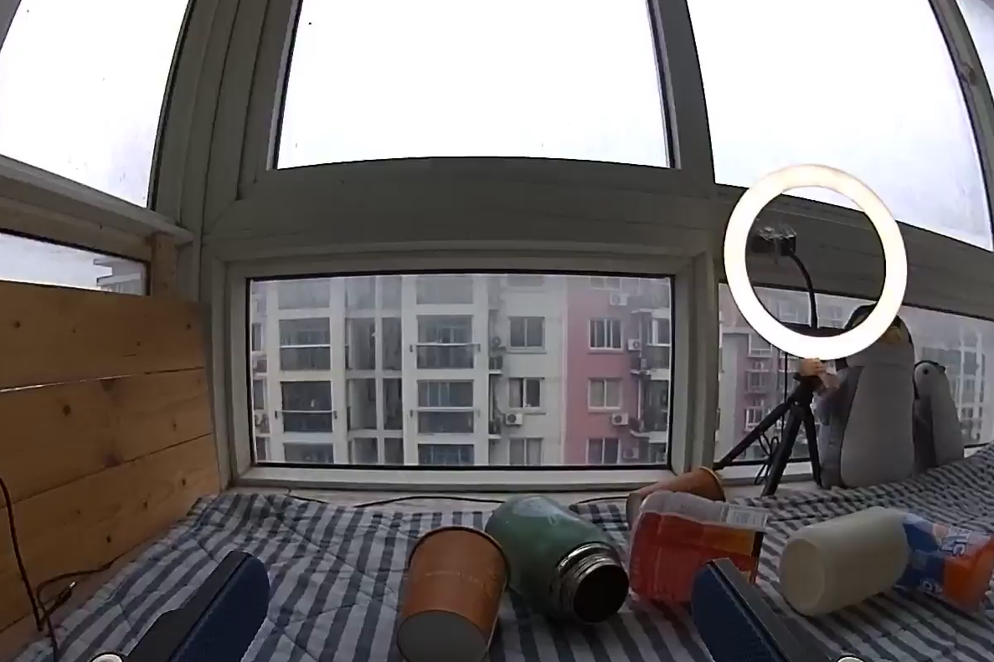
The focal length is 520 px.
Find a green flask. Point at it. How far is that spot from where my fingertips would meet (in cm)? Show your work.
Where the fingertips would meet: at (480, 538), depth ≈ 13.1 cm
Green flask: at (556, 558), depth ≈ 33.6 cm
Forward = object depth - fingertip depth = 33.6 - 13.1 = 20.5 cm
Right of the fingertips ≈ 5.1 cm
Down from the fingertips ≈ 7.0 cm
Straight-line distance = √(forward² + right² + down²) = √(20.5² + 5.1² + 7.0²) = 22.3 cm
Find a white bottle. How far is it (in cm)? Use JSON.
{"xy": [847, 560], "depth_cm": 29.5}
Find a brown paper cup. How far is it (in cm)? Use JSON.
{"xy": [451, 610], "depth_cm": 26.9}
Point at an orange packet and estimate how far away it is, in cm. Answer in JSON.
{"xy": [680, 546], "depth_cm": 33.4}
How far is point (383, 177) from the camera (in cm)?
64.8
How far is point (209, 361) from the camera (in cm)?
66.5
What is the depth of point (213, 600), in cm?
8.3
